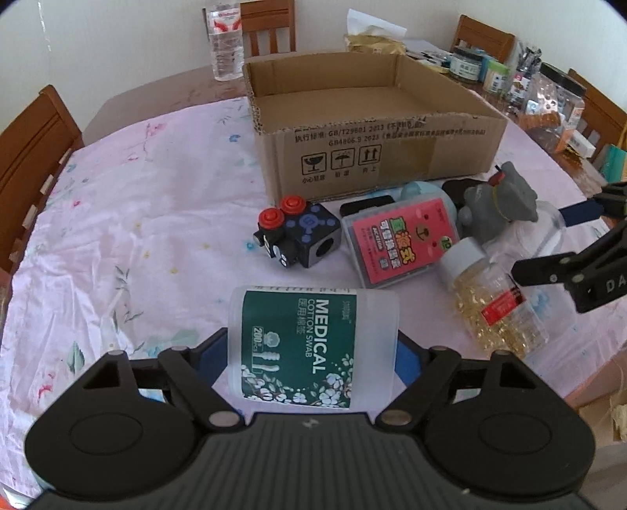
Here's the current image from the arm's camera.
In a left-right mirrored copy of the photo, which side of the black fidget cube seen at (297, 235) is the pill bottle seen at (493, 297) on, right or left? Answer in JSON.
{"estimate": "left"}
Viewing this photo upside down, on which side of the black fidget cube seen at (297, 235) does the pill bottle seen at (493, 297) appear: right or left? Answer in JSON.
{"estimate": "left"}
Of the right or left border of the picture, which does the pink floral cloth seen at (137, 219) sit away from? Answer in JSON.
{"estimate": "right"}
